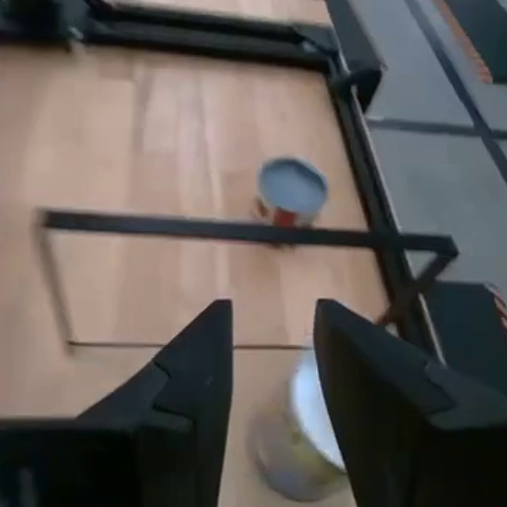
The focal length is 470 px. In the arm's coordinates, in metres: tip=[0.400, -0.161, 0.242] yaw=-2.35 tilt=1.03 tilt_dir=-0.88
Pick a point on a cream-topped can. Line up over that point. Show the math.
Cream-topped can: pixel (296, 420)
Where the gripper would land: (184, 504)
Offset right in the image ~ 0.038 m
Offset up in the image ~ 0.015 m
Image right, in the arm's axes = (cos(yaw), sin(yaw)) = (cos(-2.35), sin(-2.35)) = (-0.703, -0.711)
Image up, in the arm's axes = (-sin(yaw), cos(yaw)) = (0.711, -0.703)
Move = offset right * image right + offset up * image up = 0.038 * (-0.703, -0.711) + 0.015 * (0.711, -0.703) = (-0.016, -0.038) m
New position = tip + move = (0.400, -0.161) + (-0.016, -0.038) = (0.384, -0.199) m
Length of the move = sqrt((-0.016)**2 + (-0.038)**2) = 0.041 m
Lined up before moving (within 0.02 m)? 0.041 >= 0.02, so no
